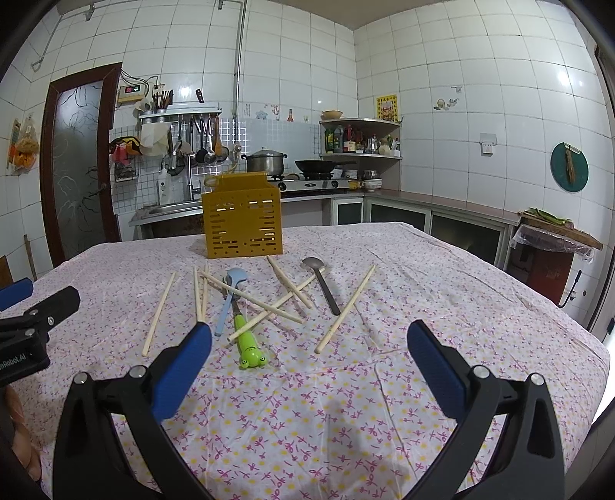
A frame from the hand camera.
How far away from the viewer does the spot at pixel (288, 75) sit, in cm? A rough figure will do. In camera coordinates, the spot at pixel (288, 75) has a depth of 161 cm.
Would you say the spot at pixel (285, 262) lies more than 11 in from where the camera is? yes
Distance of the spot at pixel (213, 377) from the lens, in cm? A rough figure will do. The distance between the lens and the spot at pixel (213, 377) is 17 cm.
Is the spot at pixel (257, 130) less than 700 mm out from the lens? no
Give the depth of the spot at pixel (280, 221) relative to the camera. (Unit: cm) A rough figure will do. The camera sees the spot at pixel (280, 221) at a depth of 44 cm.
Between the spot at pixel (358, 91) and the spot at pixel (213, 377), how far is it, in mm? The vector from the spot at pixel (213, 377) to the spot at pixel (358, 91) has a length of 2687 mm.
